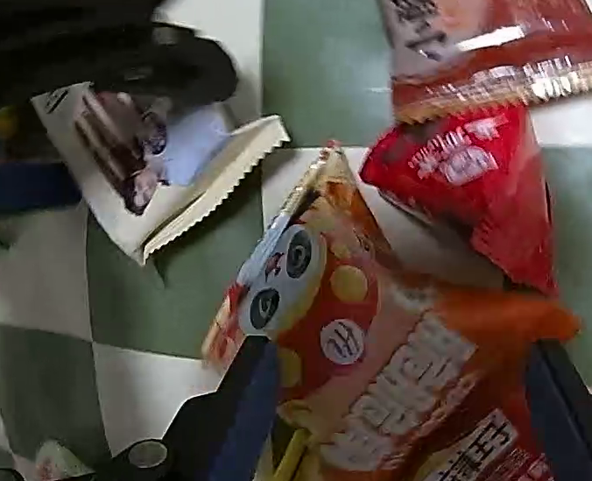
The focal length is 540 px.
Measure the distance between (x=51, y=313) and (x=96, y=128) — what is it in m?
0.087

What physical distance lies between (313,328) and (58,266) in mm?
124

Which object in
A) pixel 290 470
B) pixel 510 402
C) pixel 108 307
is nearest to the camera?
pixel 510 402

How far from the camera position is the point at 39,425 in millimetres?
224

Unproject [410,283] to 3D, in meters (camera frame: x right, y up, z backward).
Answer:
(0.030, -0.011, -0.141)

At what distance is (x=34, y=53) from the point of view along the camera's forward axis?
0.090 metres

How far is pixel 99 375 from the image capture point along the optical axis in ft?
0.674

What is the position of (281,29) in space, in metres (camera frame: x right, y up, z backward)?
(-0.006, 0.069, -0.169)

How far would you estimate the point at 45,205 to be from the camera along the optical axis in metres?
0.188

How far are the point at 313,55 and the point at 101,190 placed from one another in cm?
8.4

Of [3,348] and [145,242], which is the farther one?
[3,348]

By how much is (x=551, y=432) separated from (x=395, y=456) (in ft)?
0.203

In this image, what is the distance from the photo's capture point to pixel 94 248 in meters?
0.201

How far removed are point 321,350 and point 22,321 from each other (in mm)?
153

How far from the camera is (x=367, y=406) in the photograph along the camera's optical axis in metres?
0.143

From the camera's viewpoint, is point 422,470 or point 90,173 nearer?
point 422,470

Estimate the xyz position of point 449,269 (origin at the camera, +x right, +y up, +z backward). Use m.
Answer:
(0.045, -0.009, -0.154)

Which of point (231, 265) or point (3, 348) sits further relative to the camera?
point (3, 348)

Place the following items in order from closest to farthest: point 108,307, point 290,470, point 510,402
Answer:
point 510,402 → point 290,470 → point 108,307

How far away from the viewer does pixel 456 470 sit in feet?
0.457

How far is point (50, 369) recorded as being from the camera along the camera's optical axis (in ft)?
0.712

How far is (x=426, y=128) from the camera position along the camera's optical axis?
0.484 feet

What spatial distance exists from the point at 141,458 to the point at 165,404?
0.118 m
